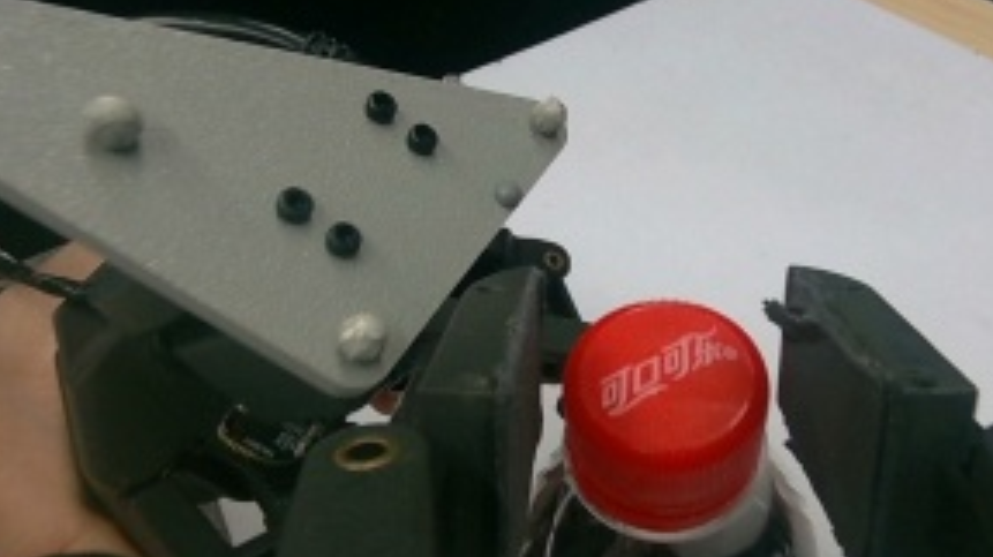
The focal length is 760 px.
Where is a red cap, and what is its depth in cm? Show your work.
Location: (666, 368)
Endpoints: (666, 302), (666, 531)
Apparent span = 531 - 302 = 229 px
Real span ≈ 3.6 cm
Distance from the camera = focal length * real span / apparent span = 760 * 3.6 / 229 = 11.9 cm
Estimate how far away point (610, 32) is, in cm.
52.7
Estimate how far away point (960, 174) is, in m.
0.403
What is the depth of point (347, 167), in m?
0.101
